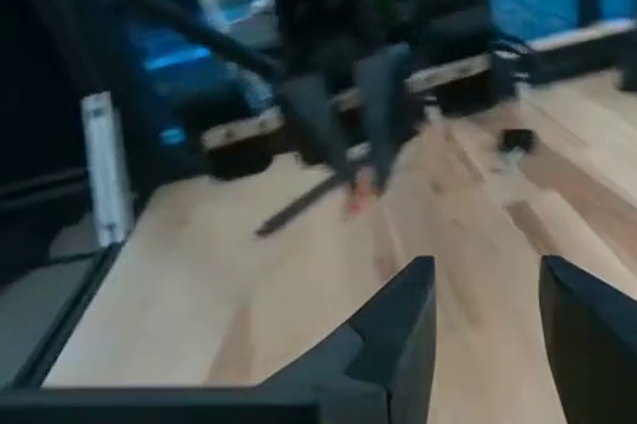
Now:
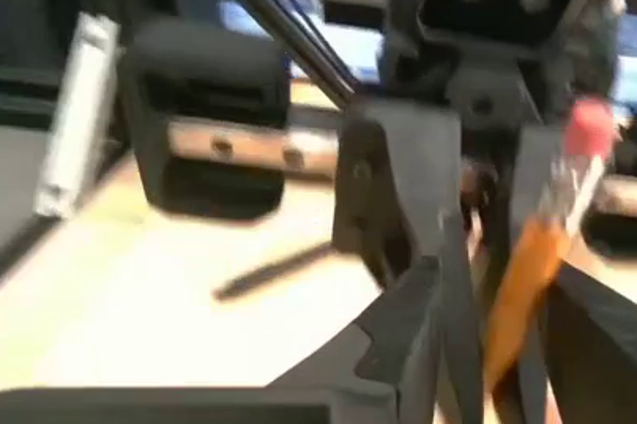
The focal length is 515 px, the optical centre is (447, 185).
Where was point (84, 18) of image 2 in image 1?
[84, 101]
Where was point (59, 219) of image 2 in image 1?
[118, 244]
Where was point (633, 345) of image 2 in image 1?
on the gripper
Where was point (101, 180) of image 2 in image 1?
[138, 216]
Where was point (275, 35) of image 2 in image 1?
[230, 58]
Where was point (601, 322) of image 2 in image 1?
on the gripper
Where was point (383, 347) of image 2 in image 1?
on the gripper
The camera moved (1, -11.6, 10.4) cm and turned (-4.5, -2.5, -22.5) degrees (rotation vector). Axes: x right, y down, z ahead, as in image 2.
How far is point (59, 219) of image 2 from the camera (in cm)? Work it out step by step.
Match in image 1: (118, 244)
Lens distortion: too large to triangulate
Estimated depth ~ 35.2 cm
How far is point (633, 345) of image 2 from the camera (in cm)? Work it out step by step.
Match in image 1: it moves with the camera, so can't triangulate
Estimated depth ~ 6.6 cm
